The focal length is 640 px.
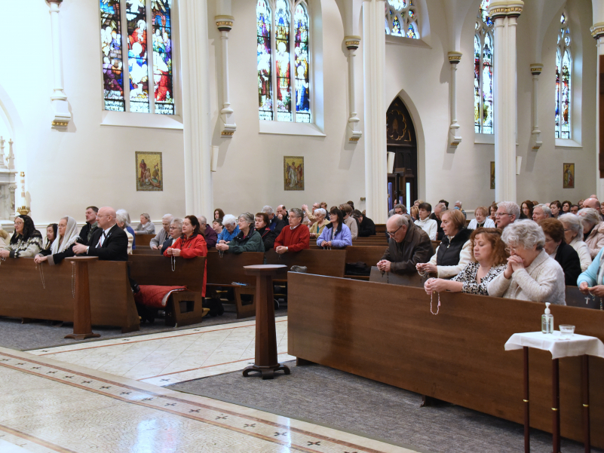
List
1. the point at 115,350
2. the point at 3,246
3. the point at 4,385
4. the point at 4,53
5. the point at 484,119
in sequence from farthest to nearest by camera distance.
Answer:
the point at 484,119
the point at 4,53
the point at 3,246
the point at 115,350
the point at 4,385

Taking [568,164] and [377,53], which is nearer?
[377,53]

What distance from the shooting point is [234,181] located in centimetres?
1567

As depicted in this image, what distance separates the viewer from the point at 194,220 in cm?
781

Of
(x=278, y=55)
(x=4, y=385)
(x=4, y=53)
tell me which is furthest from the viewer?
(x=278, y=55)

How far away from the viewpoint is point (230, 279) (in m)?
8.38

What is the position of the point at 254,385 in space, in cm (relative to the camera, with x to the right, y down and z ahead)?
(-36, 121, 485)

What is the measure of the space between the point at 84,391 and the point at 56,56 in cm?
1054

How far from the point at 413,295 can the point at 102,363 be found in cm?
290

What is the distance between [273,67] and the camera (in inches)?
652

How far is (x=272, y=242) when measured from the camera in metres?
8.86

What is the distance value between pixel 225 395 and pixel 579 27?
2214 cm

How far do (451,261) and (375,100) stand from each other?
824 centimetres

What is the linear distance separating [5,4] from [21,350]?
376 inches

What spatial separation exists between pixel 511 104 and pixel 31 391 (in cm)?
1255

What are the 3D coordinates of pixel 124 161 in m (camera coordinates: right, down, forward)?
(-3.99, -1.46, 14.36)

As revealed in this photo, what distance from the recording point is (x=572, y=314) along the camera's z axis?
3.29 m

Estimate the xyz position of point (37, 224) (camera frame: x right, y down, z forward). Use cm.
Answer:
(-545, -5, 1312)

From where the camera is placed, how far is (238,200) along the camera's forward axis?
1574 cm

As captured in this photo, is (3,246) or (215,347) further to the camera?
(3,246)

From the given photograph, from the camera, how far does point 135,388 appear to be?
15.5ft

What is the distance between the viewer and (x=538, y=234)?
371cm

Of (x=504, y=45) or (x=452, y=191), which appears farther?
(x=452, y=191)
